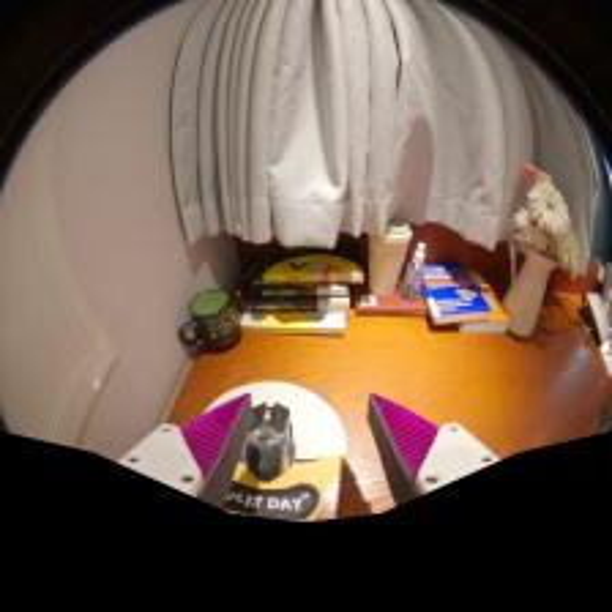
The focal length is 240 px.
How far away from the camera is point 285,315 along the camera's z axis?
0.489 metres

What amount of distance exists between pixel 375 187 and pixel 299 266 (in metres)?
0.241

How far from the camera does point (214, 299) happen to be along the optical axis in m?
0.424

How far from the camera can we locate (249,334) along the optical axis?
48.6cm

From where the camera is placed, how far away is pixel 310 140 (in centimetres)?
28.8

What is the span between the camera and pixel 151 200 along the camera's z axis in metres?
0.283

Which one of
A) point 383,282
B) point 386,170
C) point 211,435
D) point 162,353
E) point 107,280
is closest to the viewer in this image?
point 211,435

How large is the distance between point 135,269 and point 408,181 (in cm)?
47.8

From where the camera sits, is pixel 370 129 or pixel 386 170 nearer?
pixel 370 129

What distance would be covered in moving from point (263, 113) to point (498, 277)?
75.0 centimetres

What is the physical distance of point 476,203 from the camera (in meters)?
0.346

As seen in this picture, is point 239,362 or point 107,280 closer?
point 107,280

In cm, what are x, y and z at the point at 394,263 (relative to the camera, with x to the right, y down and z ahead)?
(18.2, -8.6, 46.7)

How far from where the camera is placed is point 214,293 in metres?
0.438

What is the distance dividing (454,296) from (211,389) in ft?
1.741

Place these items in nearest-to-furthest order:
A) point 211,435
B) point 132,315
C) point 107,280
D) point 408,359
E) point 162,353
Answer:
point 211,435 < point 107,280 < point 132,315 < point 162,353 < point 408,359

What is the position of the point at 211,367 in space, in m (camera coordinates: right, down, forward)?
(-0.181, 0.118, 0.420)

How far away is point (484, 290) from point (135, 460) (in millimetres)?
689

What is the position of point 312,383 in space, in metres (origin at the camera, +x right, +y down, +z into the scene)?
(0.011, 0.132, 0.387)

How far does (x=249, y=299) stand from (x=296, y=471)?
346 millimetres

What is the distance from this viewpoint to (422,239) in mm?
543

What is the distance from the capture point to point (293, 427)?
322 millimetres

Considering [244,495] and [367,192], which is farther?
[367,192]
